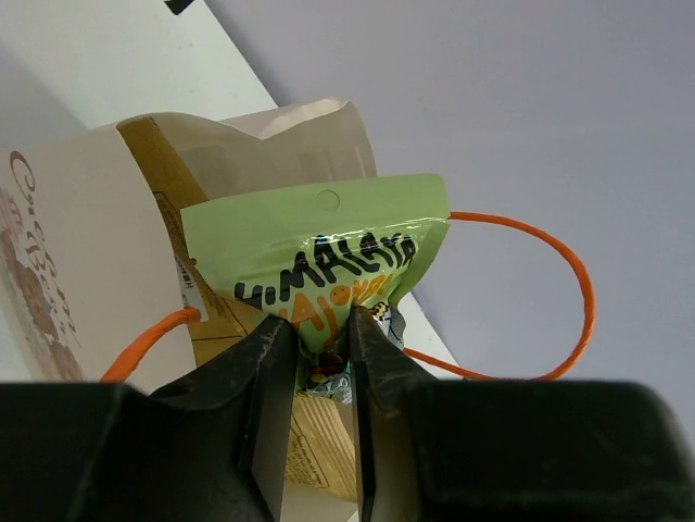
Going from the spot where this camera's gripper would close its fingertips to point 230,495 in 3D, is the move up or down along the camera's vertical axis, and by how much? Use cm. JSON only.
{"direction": "down", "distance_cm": 2.1}

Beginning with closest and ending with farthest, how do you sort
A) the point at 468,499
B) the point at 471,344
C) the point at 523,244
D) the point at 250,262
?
the point at 468,499 < the point at 250,262 < the point at 523,244 < the point at 471,344

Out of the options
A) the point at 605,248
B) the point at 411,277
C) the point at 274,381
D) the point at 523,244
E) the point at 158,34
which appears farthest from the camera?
the point at 523,244

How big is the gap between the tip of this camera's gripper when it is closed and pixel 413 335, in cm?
65.8

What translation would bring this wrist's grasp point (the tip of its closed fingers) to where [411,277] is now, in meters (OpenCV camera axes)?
(0.031, -0.012, 0.003)

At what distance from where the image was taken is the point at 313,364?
139 millimetres

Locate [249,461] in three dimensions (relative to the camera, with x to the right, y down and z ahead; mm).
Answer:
(-17, 36, 78)

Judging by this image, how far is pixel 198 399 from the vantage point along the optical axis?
0.068m

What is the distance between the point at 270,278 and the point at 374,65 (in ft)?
1.125

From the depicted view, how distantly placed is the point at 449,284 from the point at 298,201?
581mm

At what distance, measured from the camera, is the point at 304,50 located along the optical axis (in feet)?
1.421

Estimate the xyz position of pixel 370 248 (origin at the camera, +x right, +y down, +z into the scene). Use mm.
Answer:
(10, -5, 137)

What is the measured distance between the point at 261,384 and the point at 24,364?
343mm

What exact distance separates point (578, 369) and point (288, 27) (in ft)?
2.202

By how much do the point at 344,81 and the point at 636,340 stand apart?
503 mm

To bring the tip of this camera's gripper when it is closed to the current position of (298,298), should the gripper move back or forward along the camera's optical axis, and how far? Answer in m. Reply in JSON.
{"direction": "back", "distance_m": 0.019}

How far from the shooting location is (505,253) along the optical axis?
0.549m

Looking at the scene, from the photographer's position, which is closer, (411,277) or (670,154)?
(411,277)

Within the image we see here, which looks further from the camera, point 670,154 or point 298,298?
point 670,154

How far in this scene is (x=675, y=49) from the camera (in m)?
0.280

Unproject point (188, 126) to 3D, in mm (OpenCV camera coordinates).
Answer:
(-51, -47, 144)

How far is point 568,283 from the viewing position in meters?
0.535

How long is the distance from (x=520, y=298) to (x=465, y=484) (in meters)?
0.640

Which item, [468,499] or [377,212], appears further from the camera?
[377,212]

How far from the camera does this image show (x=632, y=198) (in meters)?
0.388

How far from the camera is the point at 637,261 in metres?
0.448

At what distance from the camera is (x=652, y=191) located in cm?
37.3
